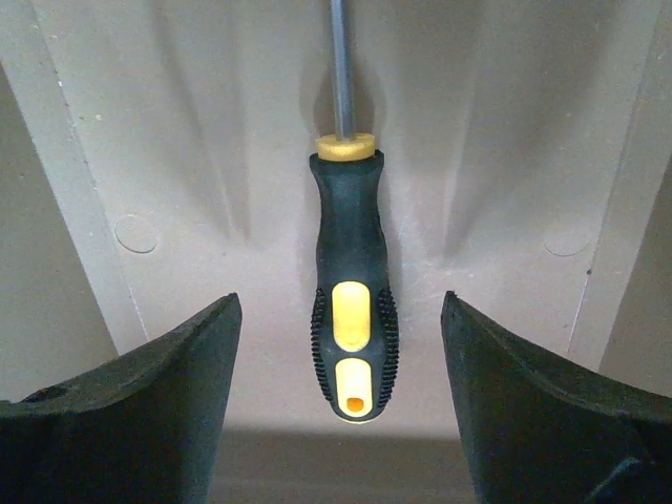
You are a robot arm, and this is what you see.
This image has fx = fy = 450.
what is distance between the spot at pixel (599, 282) and the spot at pixel (0, 297)
[mm] Leave out the unit.
Answer:
191
Range to the spot at pixel (259, 168) (mm)? Leave out the unit.
Answer:
147
Work out how far the spot at pixel (599, 282) is from the camera's viewpoint. [mm] Leave out the unit.
Answer:
155
Is the spot at pixel (313, 95) less than 70 mm out from the lens? Write 1 for yes and 0 for no.
Answer:
0
Figure out whether the spot at pixel (0, 297) or the spot at pixel (259, 390) is nearer the camera.
Answer:
spot at pixel (0, 297)
